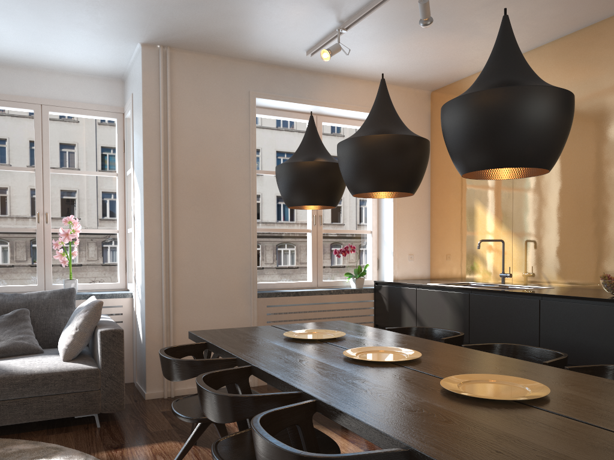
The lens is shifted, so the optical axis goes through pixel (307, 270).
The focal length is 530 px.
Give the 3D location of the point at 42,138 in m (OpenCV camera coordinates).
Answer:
(-2.34, -1.16, 4.68)

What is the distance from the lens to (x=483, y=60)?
4515 mm

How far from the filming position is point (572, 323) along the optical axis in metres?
3.20

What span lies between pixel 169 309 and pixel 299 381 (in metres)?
2.55

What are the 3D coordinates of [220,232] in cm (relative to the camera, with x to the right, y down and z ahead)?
(-73, -32, 444)

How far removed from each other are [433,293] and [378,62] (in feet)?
6.67

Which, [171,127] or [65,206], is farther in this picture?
[65,206]

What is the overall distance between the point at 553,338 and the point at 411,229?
2.22 meters

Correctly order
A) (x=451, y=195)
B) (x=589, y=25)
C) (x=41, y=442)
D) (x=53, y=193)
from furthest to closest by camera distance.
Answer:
(x=53, y=193) → (x=451, y=195) → (x=589, y=25) → (x=41, y=442)

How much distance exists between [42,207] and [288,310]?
2.35 m

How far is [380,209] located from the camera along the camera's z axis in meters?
5.39

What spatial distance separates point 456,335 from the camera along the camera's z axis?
3.09 m

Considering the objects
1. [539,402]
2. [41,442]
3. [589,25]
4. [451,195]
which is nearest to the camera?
[539,402]

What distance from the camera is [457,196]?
507cm

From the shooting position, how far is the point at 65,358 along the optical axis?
358cm

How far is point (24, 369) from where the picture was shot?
11.1 ft

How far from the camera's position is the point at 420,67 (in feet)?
15.3

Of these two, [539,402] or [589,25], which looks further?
[589,25]

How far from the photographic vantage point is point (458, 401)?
1686 millimetres

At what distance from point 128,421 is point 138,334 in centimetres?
102

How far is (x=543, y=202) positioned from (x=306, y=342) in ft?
8.21

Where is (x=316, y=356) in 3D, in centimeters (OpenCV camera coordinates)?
(5, 40, 245)
